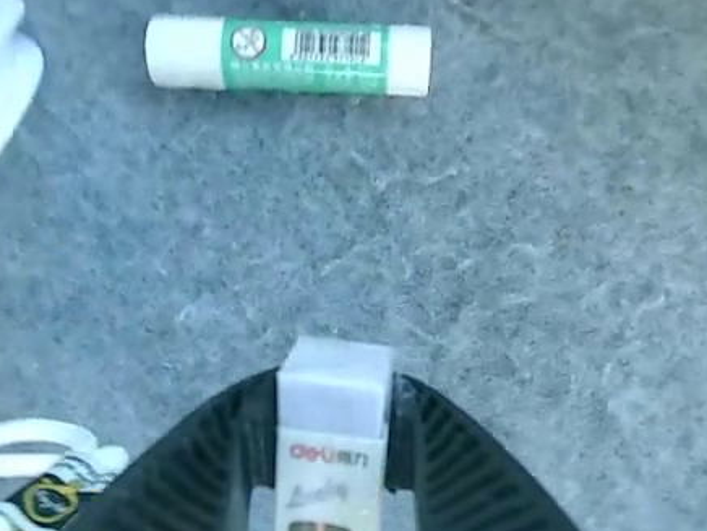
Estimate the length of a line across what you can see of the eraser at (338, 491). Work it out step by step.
Actual span ≈ 1.7 cm
Endpoints: (277, 490), (382, 493)
Span in pixels = √((382 - 277)² + (493 - 490)²) = 105 px
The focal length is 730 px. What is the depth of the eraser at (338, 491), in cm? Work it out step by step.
Distance = focal length × actual span / span in pixels = 730 × 1.7 / 105 = 11.8 cm
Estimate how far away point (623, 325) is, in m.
0.23
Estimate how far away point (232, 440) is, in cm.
10.8
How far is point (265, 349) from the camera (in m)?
0.24
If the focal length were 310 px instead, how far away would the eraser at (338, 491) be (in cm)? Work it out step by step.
Distance = focal length × actual span / span in pixels = 310 × 1.7 / 105 = 5.0 cm
